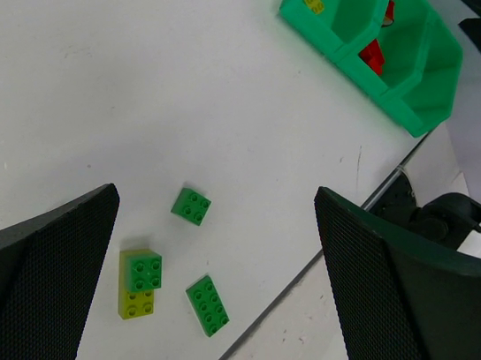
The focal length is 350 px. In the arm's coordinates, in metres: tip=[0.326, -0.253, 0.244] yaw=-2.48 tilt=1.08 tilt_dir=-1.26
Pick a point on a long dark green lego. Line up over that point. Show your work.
Long dark green lego: pixel (203, 294)
Going straight down, the gripper lands at: (96, 185)
Offset right in the picture ≈ 0.124 m
Offset up in the picture ≈ -0.124 m
Picture right, in the arm's axes = (cos(yaw), sin(yaw)) = (cos(-2.48), sin(-2.48)) = (-0.789, -0.614)
Picture up, in the arm's axes = (-sin(yaw), cos(yaw)) = (0.614, -0.789)
Move = offset right · picture right + offset up · picture up = 0.124 · (-0.789, -0.614) + (-0.124) · (0.614, -0.789) = (-0.174, 0.022) m
Goal = tip + move = (0.326, -0.253) + (-0.174, 0.022) = (0.152, -0.231) m
Distance to move = √((-0.174)² + 0.022²) = 0.175 m
Lined up before moving (within 0.02 m)? 0.175 ≥ 0.02, so no
